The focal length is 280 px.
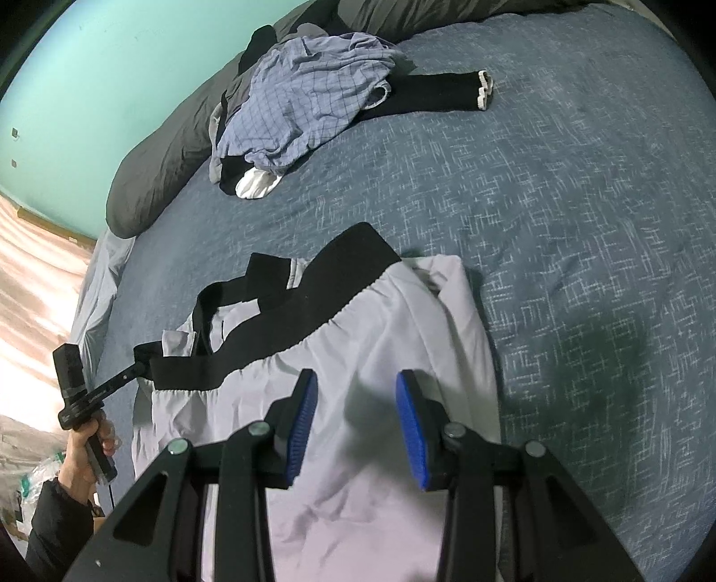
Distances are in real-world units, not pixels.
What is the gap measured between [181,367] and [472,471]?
289mm

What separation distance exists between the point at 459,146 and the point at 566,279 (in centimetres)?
16.2

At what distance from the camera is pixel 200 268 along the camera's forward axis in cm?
39.3

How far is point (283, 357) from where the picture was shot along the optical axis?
189mm

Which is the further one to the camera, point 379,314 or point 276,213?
point 276,213

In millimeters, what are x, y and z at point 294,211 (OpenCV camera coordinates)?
(-75, -117, 312)

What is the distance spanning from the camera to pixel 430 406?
0.305 ft

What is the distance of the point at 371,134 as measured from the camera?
11.51 inches

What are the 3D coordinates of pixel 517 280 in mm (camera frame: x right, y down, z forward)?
(105, -18, 157)

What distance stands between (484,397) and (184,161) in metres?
0.849

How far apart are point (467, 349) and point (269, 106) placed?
17.89 inches

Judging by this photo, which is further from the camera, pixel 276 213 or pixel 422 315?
pixel 276 213

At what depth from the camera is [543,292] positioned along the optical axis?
146 millimetres

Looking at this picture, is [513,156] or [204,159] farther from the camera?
[204,159]

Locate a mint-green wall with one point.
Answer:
(89,67)

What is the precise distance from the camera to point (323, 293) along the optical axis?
0.570 ft

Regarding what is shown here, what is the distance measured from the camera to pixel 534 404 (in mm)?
130

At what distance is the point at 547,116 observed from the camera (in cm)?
17.2
